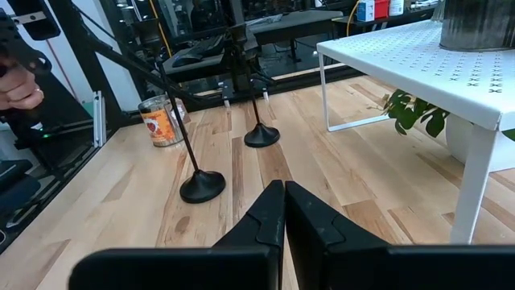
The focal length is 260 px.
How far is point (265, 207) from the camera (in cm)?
7.8
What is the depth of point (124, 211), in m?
0.387
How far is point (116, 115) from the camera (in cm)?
69.5
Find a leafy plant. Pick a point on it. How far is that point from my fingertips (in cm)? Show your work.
Where the fingertips would meet: pixel (286, 190), depth: about 10.9 cm
Leafy plant: pixel (406, 109), depth: about 34.9 cm
Ahead = object depth - fingertip depth = 34.9 - 10.9 = 24.0 cm
Right of the fingertips: about 18.5 cm
Down from the fingertips: about -6.8 cm
Straight-line distance = sqrt(ahead^2 + right^2 + down^2) = sqrt(24.0^2 + 18.5^2 + (-6.8)^2) = 31.1 cm
